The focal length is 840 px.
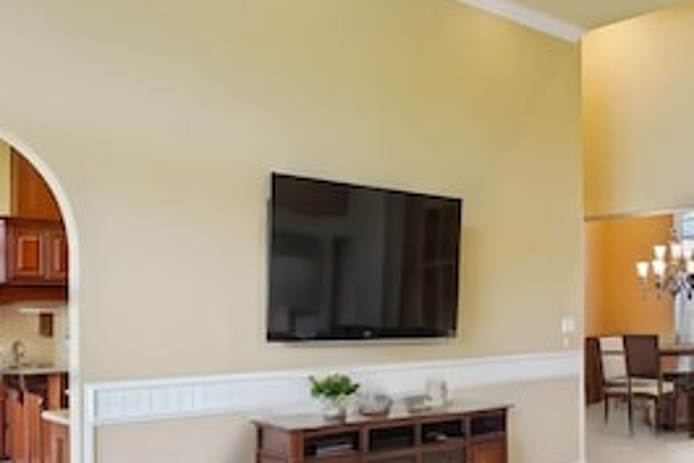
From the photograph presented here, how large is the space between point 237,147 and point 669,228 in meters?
9.30

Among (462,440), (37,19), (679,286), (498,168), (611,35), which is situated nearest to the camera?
(37,19)

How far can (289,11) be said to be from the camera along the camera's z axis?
5.43 metres

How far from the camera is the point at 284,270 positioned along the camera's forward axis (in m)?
5.23

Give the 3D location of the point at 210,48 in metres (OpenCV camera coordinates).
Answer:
(-0.78, -1.06, 5.10)

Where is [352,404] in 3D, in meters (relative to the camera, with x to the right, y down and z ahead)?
(0.04, 1.10, 5.25)

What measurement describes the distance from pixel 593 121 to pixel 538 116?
6.92 ft

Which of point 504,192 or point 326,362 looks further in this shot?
point 504,192

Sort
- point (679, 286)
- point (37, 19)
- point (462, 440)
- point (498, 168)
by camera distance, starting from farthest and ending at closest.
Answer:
1. point (679, 286)
2. point (498, 168)
3. point (462, 440)
4. point (37, 19)

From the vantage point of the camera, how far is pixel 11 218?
8384 millimetres

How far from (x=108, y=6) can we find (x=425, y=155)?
2402mm

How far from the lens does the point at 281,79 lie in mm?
5388

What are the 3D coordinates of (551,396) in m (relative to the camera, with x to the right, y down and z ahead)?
(1.71, 1.38, 6.77)

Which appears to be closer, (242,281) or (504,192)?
(242,281)

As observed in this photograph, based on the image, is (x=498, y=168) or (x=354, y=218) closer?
(x=354, y=218)

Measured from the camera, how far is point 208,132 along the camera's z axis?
5.05 m

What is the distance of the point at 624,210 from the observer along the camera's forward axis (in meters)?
8.32

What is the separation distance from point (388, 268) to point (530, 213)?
164cm

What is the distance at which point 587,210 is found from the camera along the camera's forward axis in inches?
341

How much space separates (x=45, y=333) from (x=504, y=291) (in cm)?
512

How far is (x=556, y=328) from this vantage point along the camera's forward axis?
6.89 metres

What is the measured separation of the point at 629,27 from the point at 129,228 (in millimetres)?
5897

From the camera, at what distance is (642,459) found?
776 centimetres
